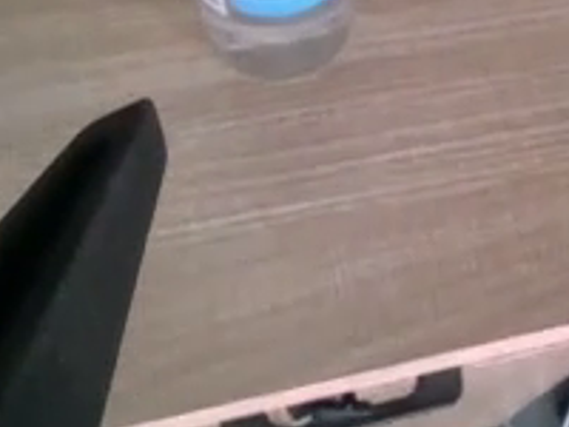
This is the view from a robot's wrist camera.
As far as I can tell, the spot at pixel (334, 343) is 30.4 centimetres from the camera.
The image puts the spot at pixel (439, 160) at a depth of 32.4 centimetres.
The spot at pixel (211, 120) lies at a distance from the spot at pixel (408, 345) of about 10.6 centimetres.
